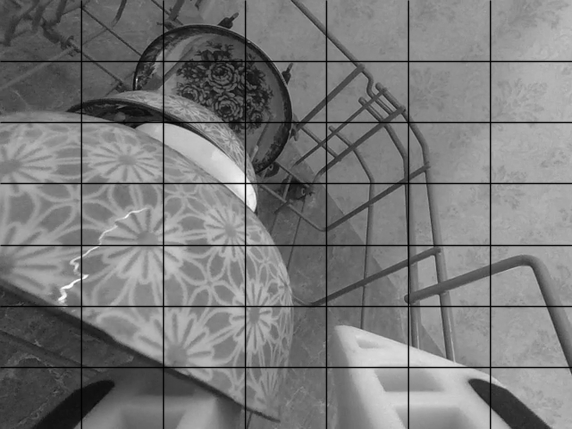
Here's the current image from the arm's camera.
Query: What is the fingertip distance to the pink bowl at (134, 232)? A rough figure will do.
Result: 54 mm.
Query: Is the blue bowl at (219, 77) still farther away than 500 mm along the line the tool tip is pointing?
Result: No.
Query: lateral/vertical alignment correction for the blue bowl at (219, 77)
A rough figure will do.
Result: Left 57 mm, then up 47 mm.
